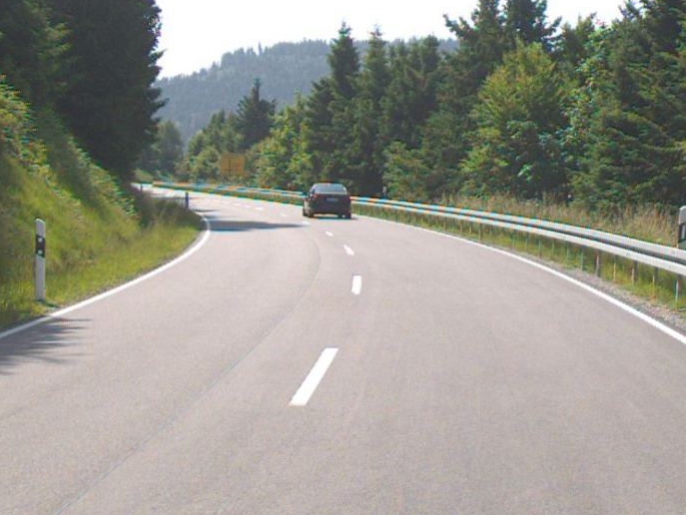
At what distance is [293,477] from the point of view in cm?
870

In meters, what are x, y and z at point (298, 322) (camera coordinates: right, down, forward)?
(-0.48, 0.69, 18.39)

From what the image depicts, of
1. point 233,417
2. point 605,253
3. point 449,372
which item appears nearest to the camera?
point 233,417

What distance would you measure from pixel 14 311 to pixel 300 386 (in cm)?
922

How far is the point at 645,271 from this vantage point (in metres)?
25.1

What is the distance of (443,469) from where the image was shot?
8920 mm

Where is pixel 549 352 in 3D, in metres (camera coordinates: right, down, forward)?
(1.96, 0.86, 15.33)

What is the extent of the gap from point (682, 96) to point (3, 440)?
42.6 m

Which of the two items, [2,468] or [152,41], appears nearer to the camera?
[2,468]

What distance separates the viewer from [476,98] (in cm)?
7775

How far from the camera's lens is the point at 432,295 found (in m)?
23.1

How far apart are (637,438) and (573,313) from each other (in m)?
10.2

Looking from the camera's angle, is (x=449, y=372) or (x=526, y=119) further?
(x=526, y=119)

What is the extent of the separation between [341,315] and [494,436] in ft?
30.3

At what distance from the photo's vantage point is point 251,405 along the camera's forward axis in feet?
37.9

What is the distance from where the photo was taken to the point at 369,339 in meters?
16.6

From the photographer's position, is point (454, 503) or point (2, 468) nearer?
point (454, 503)

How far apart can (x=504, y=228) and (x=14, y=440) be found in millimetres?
33924

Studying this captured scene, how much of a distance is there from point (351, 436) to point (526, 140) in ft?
197

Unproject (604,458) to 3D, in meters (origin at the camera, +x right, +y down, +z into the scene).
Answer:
(1.51, 1.11, 9.30)

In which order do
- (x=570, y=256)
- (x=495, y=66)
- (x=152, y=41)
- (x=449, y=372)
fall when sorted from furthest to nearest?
(x=495, y=66), (x=152, y=41), (x=570, y=256), (x=449, y=372)

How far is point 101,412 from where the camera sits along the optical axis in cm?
1130

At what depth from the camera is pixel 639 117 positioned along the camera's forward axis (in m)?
50.4
